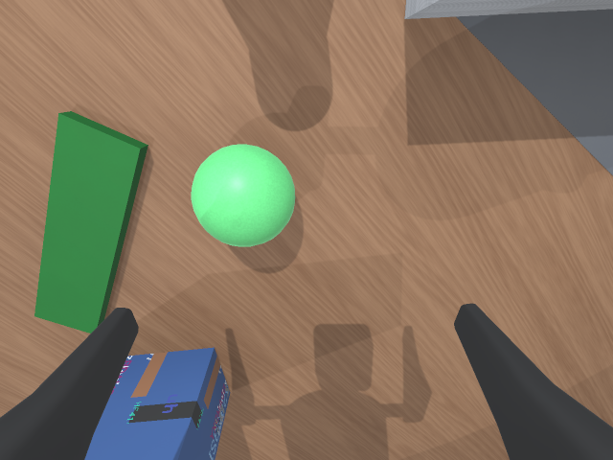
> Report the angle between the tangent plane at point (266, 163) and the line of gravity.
Roughly 21°.
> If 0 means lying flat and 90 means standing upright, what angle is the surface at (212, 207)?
Roughly 24°.
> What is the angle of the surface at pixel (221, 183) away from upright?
Roughly 54°.
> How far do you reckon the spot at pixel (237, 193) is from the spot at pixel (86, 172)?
Roughly 81 millimeters.
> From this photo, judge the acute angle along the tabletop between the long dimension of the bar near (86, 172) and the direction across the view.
Roughly 64°.
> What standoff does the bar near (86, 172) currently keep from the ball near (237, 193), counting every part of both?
Roughly 30 millimeters.
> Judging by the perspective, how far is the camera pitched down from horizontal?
Roughly 63°.
